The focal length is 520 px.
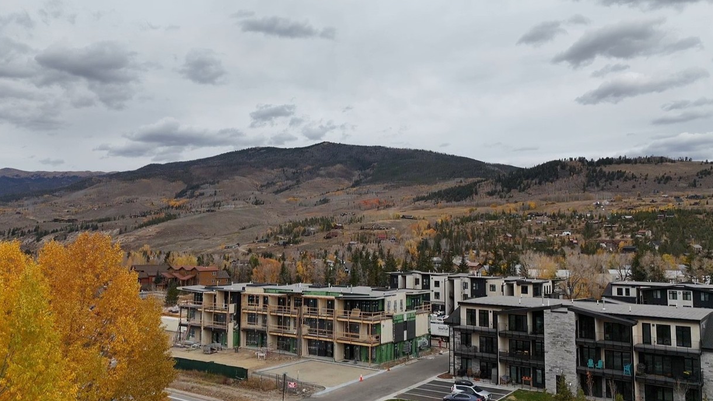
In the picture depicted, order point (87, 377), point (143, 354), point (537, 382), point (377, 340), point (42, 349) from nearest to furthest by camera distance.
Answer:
point (42, 349)
point (87, 377)
point (143, 354)
point (537, 382)
point (377, 340)

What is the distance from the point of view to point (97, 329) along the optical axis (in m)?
27.7

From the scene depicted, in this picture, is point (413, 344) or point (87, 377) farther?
point (413, 344)

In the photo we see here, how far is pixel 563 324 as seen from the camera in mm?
45437

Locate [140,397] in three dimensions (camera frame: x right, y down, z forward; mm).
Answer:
(-11087, 10095, 26458)

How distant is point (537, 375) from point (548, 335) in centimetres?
435

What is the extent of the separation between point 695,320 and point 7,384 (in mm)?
44361

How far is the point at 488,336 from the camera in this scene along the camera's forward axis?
167 ft

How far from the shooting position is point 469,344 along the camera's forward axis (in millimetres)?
52192

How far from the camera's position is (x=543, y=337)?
154ft

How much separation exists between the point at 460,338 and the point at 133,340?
115 ft

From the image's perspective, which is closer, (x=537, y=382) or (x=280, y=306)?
(x=537, y=382)

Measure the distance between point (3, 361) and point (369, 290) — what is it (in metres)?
53.1

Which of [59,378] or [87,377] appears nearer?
[59,378]

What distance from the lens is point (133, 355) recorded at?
2680cm

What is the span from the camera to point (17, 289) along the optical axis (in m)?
19.0

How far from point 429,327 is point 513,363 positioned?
2267 cm

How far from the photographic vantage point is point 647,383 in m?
41.1

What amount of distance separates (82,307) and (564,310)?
38.1 metres

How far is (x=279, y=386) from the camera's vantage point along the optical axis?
49.6m

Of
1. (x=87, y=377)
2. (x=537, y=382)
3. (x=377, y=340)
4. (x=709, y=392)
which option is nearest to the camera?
(x=87, y=377)

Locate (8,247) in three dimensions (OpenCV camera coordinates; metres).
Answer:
(-20.73, 2.79, 30.74)

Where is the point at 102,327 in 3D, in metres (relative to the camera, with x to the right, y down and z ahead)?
(-13.81, 6.91, 28.10)
